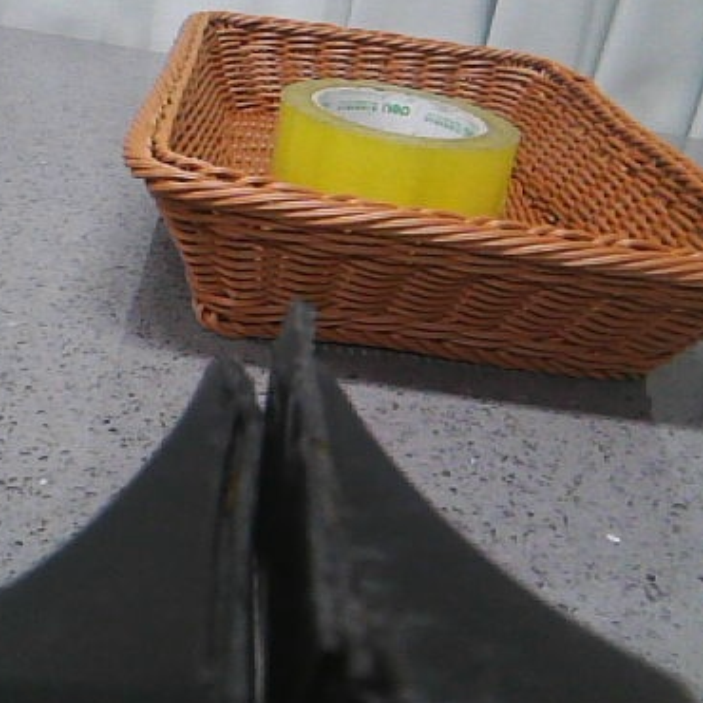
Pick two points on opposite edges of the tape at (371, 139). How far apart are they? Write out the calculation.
Real size ≈ 10.4 cm
Opposite edges: (278, 123), (512, 166)
Size in pixels = √((512 - 278)² + (166 - 123)²) = 238 px
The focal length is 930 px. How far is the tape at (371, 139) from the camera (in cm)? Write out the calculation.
Distance = focal length · real size / size in pixels = 930 · 10.4 / 238 = 40.6 cm
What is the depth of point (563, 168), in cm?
50.1
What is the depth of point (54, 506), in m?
0.242
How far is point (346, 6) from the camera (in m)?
0.758
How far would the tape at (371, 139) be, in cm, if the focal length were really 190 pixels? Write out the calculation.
Distance = focal length · real size / size in pixels = 190 · 10.4 / 238 = 8.3 cm
